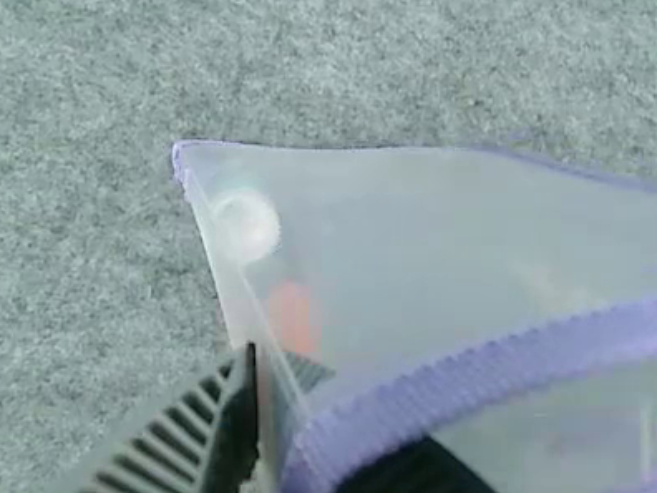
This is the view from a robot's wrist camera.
The spot at x=473, y=384 — depth? Measure in centimetres. Answer in JSON.
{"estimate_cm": 9.6}
What's the distance from my viewpoint to the spot at x=116, y=80? Measure in centimetres. Answer in JSON.
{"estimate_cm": 27.8}
Compute the norm of the vector from the spot at x=29, y=186 to the spot at x=203, y=97. Measure in centimetres. Answer in JSON.
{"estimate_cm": 7.2}
What's the z-distance of the spot at x=203, y=97 from the camera? Measure in centimetres. Answer in JSON.
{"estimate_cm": 28.6}
Please report the distance between the lens and the spot at x=332, y=253. Measure in centimetres. Answer in JSON.
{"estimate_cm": 25.8}
What is the distance between the camera and the spot at x=131, y=369? Measure in centimetres. Answer in JSON.
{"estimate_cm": 26.4}
What's the distance to the spot at x=29, y=186 from the camera position? Measure in centimetres. Answer in JSON.
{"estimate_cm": 26.3}
